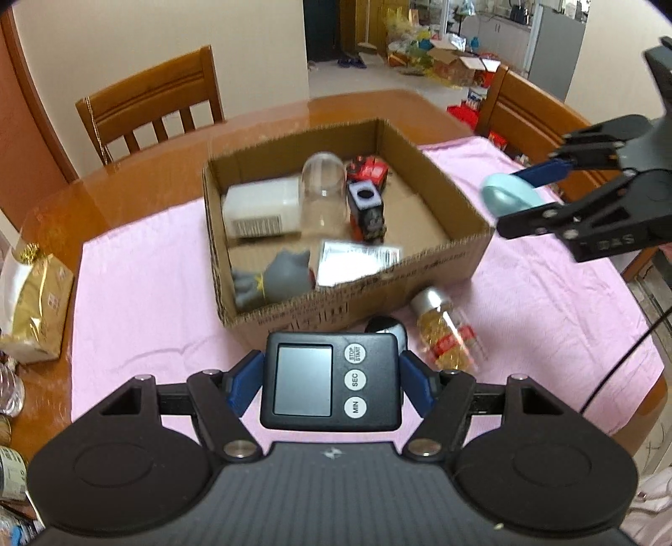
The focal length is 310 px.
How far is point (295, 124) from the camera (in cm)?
53.0
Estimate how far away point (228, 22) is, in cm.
130.6
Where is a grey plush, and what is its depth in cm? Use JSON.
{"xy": [274, 279], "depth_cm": 26.9}
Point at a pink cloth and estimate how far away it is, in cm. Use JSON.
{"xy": [148, 295], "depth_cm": 32.3}
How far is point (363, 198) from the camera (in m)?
0.315
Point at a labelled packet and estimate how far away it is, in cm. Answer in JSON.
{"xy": [358, 260], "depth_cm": 31.1}
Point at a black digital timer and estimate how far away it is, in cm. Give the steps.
Position in the image: (329, 380)
Opposite edges: (263, 381), (399, 382)
Apparent size = √((399 - 263)² + (382 - 381)²) = 136 px
Actual size ≈ 6.2 cm
Distance = focal length · actual size / apparent size = 310 · 6.2 / 136 = 14.1 cm
